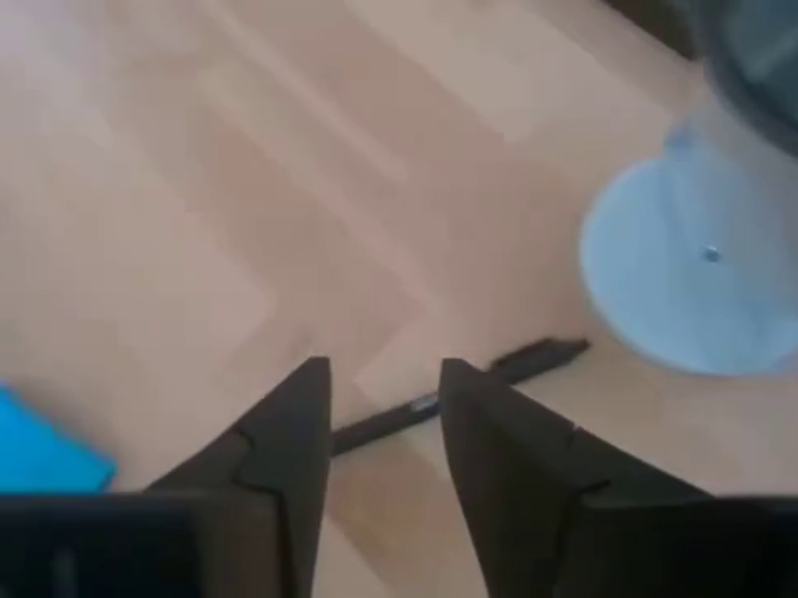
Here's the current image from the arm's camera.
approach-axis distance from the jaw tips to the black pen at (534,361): 11 cm
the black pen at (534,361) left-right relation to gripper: right
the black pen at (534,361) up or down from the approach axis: down
